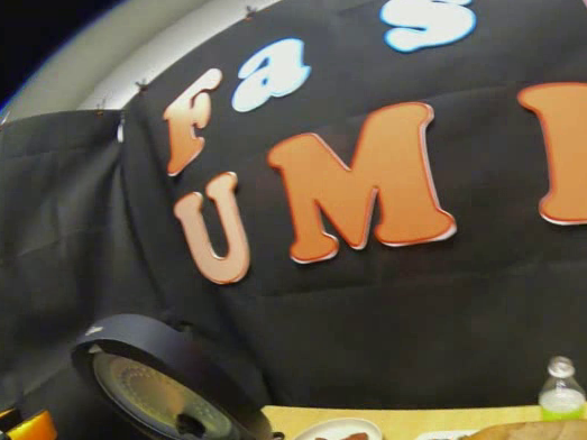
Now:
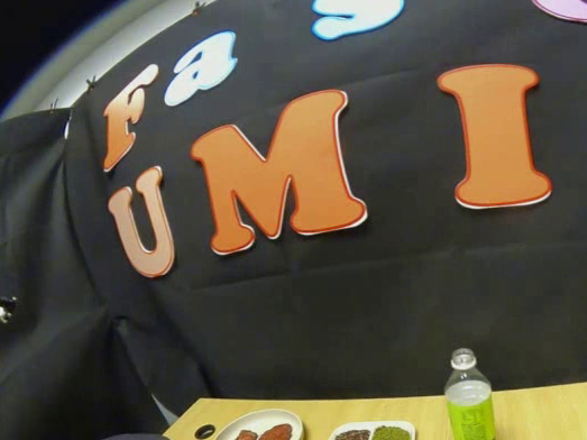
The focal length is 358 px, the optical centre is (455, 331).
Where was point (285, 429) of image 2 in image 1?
[362, 437]
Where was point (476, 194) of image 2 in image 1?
[560, 210]
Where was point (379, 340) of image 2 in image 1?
[462, 351]
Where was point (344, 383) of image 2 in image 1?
[421, 393]
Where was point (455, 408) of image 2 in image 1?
[550, 415]
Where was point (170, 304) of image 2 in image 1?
[238, 311]
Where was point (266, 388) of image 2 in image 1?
[338, 397]
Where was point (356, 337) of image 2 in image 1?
[438, 348]
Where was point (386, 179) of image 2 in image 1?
[471, 192]
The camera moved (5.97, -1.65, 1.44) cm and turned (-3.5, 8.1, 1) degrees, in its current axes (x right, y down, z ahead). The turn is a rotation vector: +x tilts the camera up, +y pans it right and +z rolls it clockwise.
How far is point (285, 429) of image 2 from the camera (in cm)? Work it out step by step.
Match in image 1: (362, 437)
Lens distortion: too large to triangulate
Depth ≈ 59.2 cm
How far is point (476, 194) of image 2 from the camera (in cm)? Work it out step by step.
Match in image 1: (560, 210)
Lens distortion: too large to triangulate
Depth ≈ 53.2 cm
